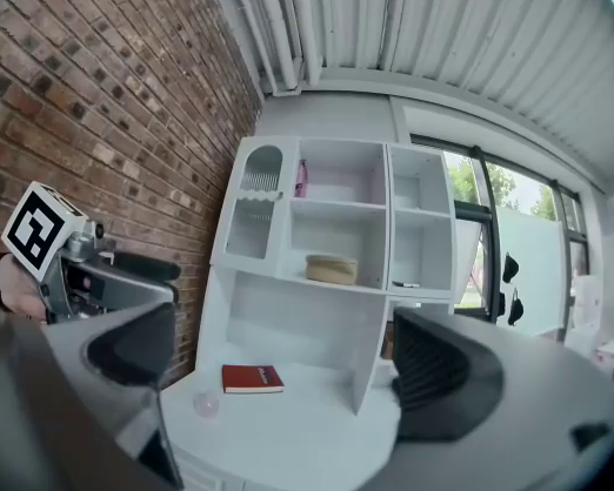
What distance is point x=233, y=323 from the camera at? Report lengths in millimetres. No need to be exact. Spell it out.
Nine hundred ninety-two millimetres.
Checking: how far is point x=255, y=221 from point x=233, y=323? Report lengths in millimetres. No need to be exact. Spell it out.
Six hundred sixty-seven millimetres.
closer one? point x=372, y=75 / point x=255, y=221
Point x=255, y=221.
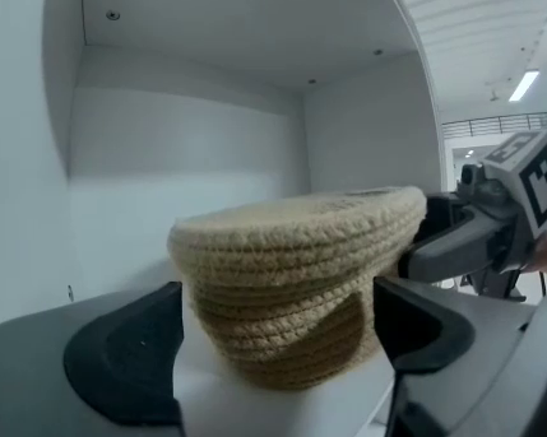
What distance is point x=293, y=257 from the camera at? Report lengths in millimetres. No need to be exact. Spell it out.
Seventy-two millimetres.
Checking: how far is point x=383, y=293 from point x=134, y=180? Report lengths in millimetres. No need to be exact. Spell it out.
Two hundred fifty-five millimetres.
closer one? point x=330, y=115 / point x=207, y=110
Point x=207, y=110.
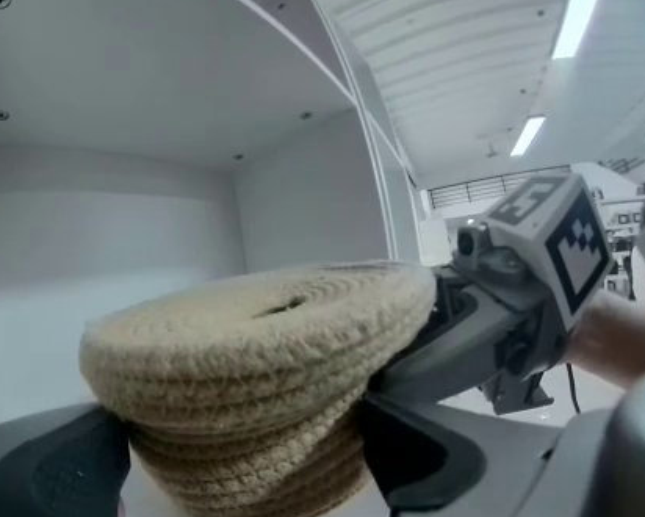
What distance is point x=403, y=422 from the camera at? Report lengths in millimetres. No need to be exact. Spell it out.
Seventy-six millimetres.
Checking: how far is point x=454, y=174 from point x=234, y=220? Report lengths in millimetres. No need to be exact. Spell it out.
Five thousand fifty-eight millimetres.
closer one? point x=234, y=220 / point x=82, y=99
Point x=82, y=99.
